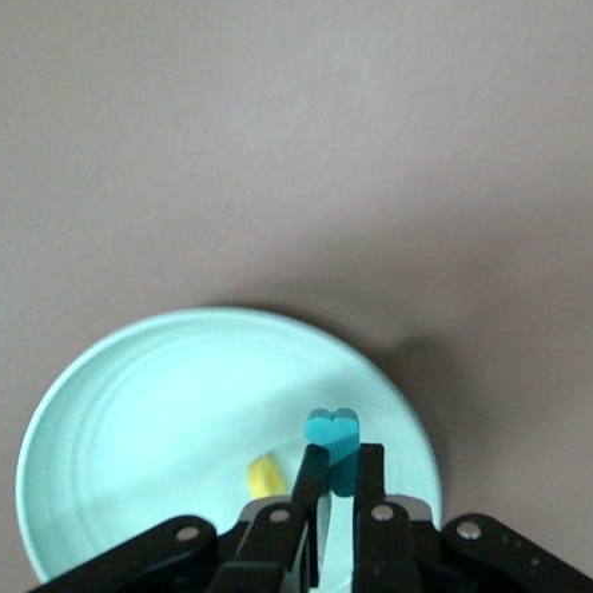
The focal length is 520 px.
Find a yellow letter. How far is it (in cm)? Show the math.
Pixel: (263, 476)
Edges: (247, 482), (279, 472)
Span in the image = √((279 − 247)² + (482 − 472)²) = 34 px
True span ≈ 1.6 cm
Distance = focal length × true span ÷ span in the image = 520 × 1.6 ÷ 34 = 24.5 cm
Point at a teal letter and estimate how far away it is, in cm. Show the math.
Pixel: (333, 432)
Edges: (332, 410), (332, 490)
Span in the image = 490 − 410 = 80 px
True span ≈ 2.4 cm
Distance = focal length × true span ÷ span in the image = 520 × 2.4 ÷ 80 = 15.6 cm
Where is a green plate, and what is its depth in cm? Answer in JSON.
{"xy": [131, 408], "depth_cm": 25.2}
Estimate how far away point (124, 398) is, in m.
0.25
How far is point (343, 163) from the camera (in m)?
0.24
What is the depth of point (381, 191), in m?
0.24
